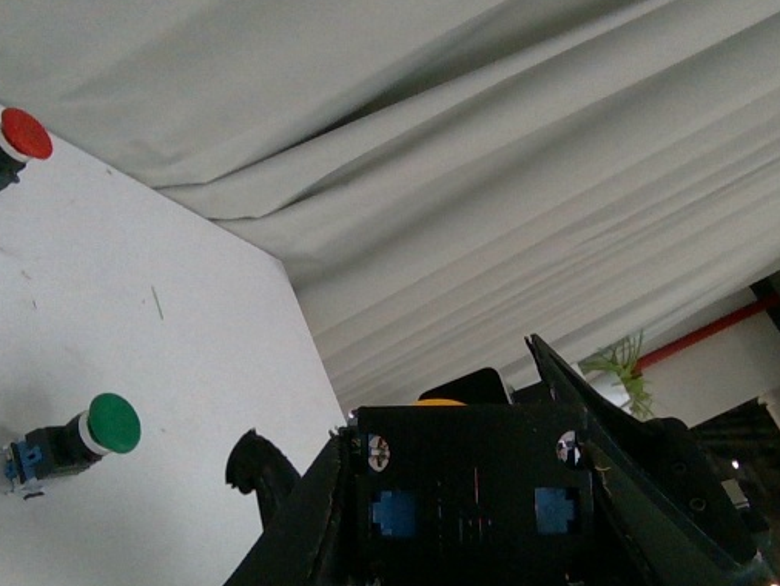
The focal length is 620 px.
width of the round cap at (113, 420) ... 3.1 centimeters
